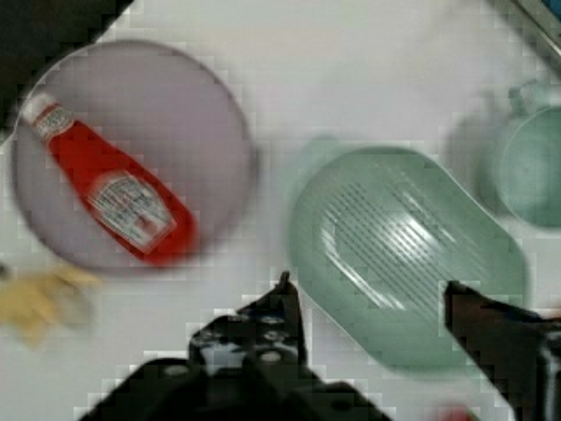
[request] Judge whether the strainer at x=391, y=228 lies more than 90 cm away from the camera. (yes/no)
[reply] No.
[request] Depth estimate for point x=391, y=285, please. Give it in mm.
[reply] 557 mm from the camera.
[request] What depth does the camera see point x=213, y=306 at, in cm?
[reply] About 58 cm from the camera.
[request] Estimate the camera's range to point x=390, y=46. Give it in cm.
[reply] It's 58 cm away.
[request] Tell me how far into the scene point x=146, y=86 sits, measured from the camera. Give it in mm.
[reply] 565 mm from the camera.
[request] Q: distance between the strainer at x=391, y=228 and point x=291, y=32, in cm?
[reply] roughly 23 cm
